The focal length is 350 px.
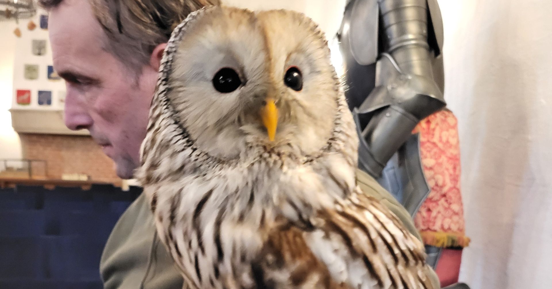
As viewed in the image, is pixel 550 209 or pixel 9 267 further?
pixel 9 267

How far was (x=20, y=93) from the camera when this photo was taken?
2346mm

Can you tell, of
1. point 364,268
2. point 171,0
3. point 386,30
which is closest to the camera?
point 364,268

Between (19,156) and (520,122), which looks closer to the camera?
(520,122)

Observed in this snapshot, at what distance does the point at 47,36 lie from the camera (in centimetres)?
236

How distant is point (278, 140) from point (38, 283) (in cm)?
167

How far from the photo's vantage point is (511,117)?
891mm

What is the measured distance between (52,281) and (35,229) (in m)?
0.24

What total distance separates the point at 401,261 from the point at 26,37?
2.84 metres

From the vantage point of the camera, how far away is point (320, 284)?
0.31 meters

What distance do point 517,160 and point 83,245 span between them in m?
1.66

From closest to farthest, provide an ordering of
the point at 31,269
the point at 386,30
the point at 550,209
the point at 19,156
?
1. the point at 550,209
2. the point at 386,30
3. the point at 31,269
4. the point at 19,156

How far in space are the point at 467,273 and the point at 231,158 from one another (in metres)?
1.05

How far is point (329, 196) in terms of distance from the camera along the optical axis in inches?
14.1

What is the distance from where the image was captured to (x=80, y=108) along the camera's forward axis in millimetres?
659

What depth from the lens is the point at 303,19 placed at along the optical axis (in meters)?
0.35

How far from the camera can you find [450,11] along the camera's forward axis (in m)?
1.22

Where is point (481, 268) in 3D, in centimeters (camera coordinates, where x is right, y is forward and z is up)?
(60, 101, -36)

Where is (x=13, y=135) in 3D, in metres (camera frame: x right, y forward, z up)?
(-1.79, 2.36, 0.06)

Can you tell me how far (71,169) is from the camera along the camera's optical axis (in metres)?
2.30

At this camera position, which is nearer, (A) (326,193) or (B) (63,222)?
(A) (326,193)

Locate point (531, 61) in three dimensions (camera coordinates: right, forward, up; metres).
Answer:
(0.60, 0.82, 0.20)

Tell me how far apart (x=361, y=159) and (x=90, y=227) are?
4.34 feet
